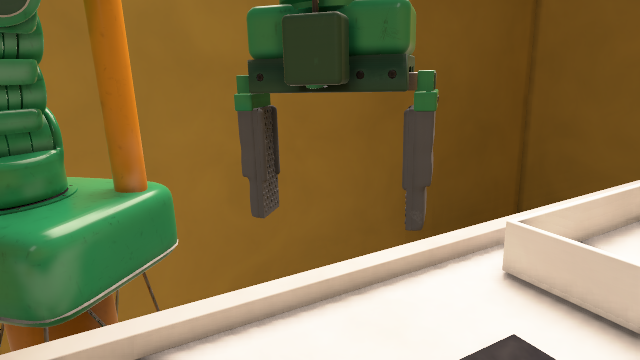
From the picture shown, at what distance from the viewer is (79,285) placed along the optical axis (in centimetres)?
55.3

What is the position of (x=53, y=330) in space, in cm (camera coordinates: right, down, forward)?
(-43.8, 24.7, 67.4)

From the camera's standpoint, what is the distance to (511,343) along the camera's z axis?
49.4 centimetres

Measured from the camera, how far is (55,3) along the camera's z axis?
57.20 inches

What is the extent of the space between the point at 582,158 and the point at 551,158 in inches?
7.71

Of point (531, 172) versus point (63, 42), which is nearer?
point (63, 42)

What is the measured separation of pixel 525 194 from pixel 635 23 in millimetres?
1188

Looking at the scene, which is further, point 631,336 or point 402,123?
point 402,123

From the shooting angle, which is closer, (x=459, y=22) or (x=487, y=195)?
(x=459, y=22)

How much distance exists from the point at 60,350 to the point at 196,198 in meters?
1.387

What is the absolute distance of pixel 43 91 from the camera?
613 millimetres

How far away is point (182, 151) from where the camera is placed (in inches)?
69.45

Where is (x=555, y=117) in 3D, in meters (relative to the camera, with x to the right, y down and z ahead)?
(1.491, -0.396, 2.597)

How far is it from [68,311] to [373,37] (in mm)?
547

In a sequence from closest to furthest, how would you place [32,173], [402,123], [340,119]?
[32,173] < [340,119] < [402,123]

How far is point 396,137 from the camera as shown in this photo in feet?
7.529

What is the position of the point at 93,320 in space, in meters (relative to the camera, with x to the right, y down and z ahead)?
(-0.395, 0.245, 0.715)

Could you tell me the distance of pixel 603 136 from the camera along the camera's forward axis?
236.4cm

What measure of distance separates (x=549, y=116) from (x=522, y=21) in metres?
0.623

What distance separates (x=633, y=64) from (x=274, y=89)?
263.2 centimetres

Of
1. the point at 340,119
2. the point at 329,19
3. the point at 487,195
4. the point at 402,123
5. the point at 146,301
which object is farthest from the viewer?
the point at 487,195

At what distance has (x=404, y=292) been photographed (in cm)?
64.2

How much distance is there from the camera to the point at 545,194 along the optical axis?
8.969ft
